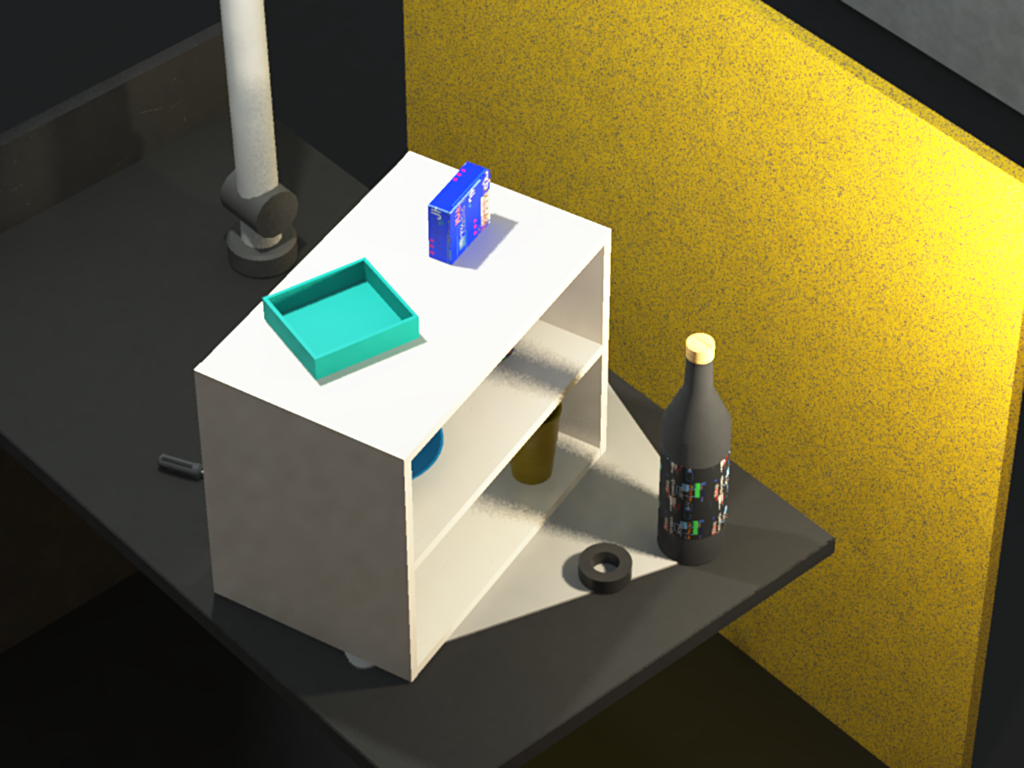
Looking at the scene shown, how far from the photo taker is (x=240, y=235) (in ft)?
13.639

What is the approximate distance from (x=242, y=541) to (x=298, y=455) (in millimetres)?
190

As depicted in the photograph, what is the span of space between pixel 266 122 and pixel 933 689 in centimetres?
112.7

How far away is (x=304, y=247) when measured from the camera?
4194 mm

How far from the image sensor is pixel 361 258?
3.619 metres

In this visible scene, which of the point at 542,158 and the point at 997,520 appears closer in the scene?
the point at 997,520

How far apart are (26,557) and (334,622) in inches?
39.99

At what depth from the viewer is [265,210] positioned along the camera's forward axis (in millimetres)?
4081

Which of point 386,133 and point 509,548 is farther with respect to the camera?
point 386,133

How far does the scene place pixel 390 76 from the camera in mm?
5581

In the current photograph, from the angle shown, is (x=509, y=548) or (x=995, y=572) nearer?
(x=509, y=548)

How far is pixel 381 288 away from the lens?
360.3 centimetres

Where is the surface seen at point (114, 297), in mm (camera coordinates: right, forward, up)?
(-482, 4127, 105)

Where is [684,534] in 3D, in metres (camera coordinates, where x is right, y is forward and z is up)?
(0.191, 3.762, -0.167)

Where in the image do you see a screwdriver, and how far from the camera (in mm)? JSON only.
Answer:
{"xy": [180, 465], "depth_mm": 3892}

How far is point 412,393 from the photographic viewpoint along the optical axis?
3.509 m

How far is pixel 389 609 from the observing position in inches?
142.03

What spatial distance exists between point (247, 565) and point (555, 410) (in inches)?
15.78
